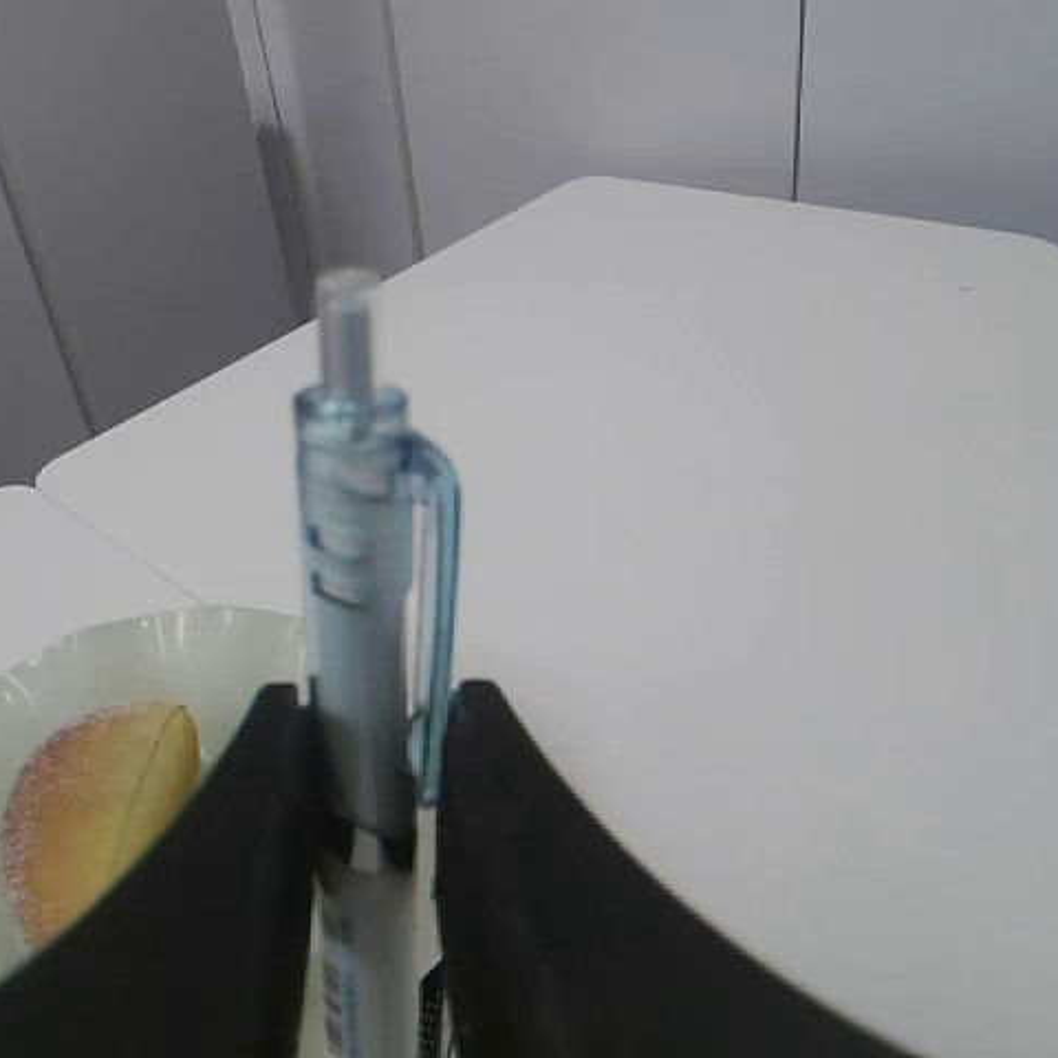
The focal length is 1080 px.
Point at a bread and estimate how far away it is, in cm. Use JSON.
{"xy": [100, 807], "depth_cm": 39.7}
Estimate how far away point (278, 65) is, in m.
1.41
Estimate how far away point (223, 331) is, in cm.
137.8
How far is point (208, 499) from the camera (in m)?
0.69
